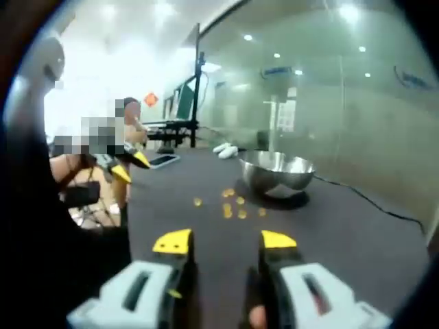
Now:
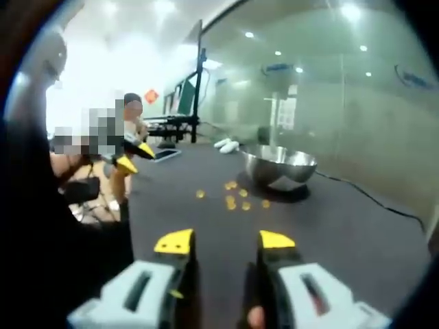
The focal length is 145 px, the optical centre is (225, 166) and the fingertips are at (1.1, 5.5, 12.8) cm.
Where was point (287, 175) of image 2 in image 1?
[284, 183]
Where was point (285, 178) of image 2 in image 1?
[282, 186]
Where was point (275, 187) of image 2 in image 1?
[272, 195]
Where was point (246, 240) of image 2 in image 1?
[245, 246]
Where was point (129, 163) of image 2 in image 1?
[124, 173]
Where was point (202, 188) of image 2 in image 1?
[199, 196]
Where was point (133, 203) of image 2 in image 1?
[131, 209]
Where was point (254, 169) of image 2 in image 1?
[251, 177]
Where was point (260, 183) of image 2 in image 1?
[257, 190]
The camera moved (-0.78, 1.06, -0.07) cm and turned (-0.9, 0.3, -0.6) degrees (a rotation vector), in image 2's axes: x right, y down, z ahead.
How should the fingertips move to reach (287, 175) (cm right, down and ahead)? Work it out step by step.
In image 1: (284, 183)
Lens distortion: small
Corrected for the turn = (284, 183) rotated by (0.9, -0.3, 0.6) degrees = (283, 181)
Disparity in y = 181 - 175 = 6 px, too small to triangulate
Depth by eye ~ 25.6 cm
Right of the camera ~ 11.8 cm
Down from the camera ~ 1.7 cm
From the fingertips = (right, down, depth) - fingertips = (11.8, 1.7, 25.6) - (1.1, 5.5, 12.8) = (10.7, -3.8, 12.8) cm
Is that point where the fingertips would close? no
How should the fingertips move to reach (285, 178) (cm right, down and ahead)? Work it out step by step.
In image 1: (282, 186)
Lens distortion: small
Corrected for the turn = (282, 186) rotated by (0.9, -0.3, 0.6) degrees = (281, 184)
Disparity in y = 184 - 178 = 6 px, too small to triangulate
Depth by eye ~ 26.2 cm
Right of the camera ~ 11.6 cm
Down from the camera ~ 2.3 cm
From the fingertips = (right, down, depth) - fingertips = (11.6, 2.3, 26.2) - (1.1, 5.5, 12.8) = (10.5, -3.2, 13.4) cm
Is that point where the fingertips would close? no
